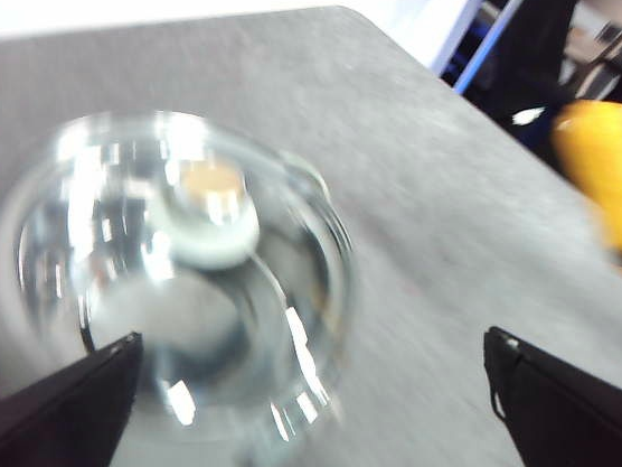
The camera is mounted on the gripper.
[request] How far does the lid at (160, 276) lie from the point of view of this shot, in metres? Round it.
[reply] That's 0.39 m.
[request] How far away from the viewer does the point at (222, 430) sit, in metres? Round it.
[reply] Estimated at 0.28 m.
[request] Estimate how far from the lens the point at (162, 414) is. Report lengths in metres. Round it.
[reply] Looks like 0.28 m.
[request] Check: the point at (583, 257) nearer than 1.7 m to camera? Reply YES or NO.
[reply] YES
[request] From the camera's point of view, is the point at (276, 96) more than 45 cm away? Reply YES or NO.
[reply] YES
